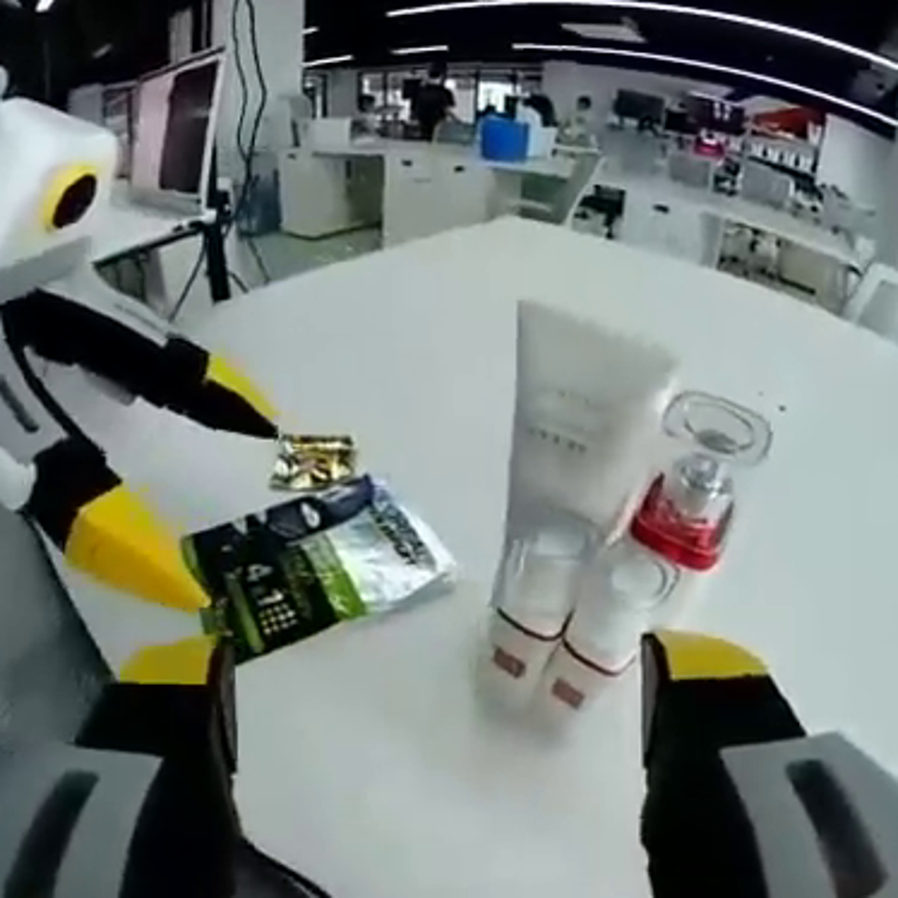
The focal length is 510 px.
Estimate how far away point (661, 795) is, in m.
0.063
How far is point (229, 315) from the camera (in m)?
0.629
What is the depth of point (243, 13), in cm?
293.0
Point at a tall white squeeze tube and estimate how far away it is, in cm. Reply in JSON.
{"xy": [577, 426], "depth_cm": 17.3}
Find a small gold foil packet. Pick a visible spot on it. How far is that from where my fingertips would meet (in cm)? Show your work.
Where the fingertips would meet: at (482, 622), depth ≈ 12.8 cm
Small gold foil packet: at (313, 459), depth ≈ 39.0 cm
Forward = object depth − fingertip depth = 39.0 − 12.8 = 26.2 cm
Right of the fingertips ≈ -11.1 cm
Down from the fingertips ≈ -2.1 cm
Total distance = √(forward² + right² + down²) = √(26.2² + (-11.1)² + (-2.1)²) = 28.5 cm
